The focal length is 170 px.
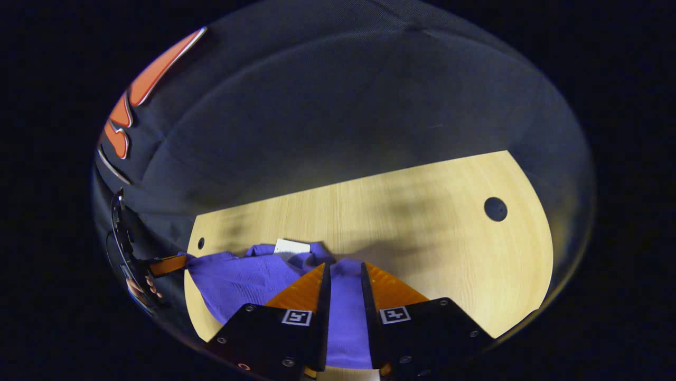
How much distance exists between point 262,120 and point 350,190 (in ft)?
0.78

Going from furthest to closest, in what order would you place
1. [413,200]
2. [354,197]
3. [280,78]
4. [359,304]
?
1. [354,197]
2. [413,200]
3. [359,304]
4. [280,78]

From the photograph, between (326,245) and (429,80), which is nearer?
(429,80)

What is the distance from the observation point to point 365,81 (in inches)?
4.99

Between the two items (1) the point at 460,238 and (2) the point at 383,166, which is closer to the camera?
(1) the point at 460,238

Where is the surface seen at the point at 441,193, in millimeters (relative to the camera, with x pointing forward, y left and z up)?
(281, -195, 4)

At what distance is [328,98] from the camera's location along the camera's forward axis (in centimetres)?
14.8

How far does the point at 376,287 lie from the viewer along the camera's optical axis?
0.10 m

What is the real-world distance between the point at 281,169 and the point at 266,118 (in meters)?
0.13

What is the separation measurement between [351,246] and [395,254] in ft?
0.26

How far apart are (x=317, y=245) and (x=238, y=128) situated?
0.25 meters

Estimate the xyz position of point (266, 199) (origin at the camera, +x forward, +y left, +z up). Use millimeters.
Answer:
(417, 191, -12)

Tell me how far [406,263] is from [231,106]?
1.115 feet

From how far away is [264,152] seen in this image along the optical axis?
223 mm

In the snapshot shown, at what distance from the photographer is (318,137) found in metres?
0.21

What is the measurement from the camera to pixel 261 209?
1.345 ft

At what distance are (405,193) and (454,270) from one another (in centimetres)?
18.5

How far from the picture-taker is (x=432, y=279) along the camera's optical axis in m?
0.20

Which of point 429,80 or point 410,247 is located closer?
point 429,80

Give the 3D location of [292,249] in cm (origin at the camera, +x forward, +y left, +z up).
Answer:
(30.0, 8.9, -11.7)

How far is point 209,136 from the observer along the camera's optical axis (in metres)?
0.17

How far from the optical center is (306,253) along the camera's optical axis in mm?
286

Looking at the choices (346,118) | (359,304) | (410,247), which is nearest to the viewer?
(346,118)
